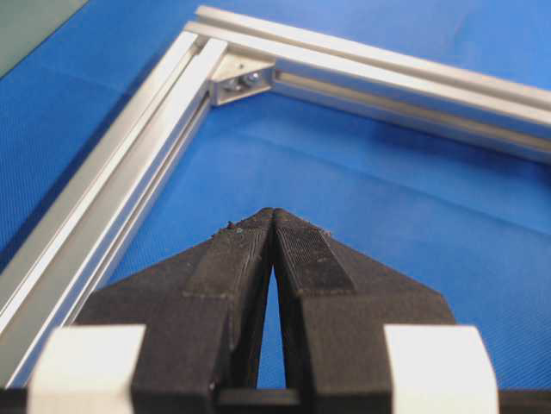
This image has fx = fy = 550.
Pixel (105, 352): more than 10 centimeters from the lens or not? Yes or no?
no
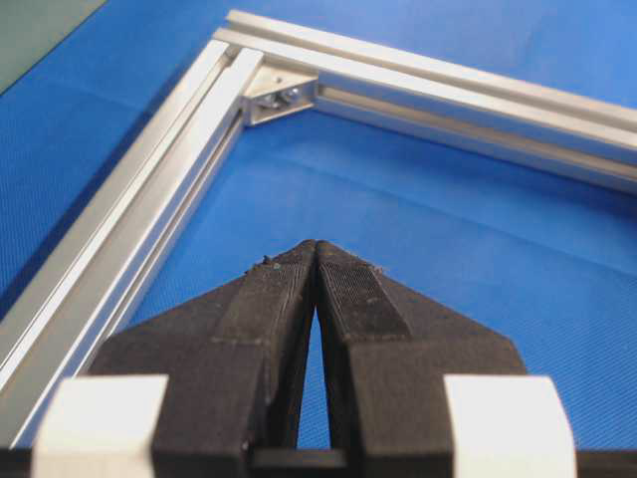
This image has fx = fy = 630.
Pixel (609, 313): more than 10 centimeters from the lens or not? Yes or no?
yes
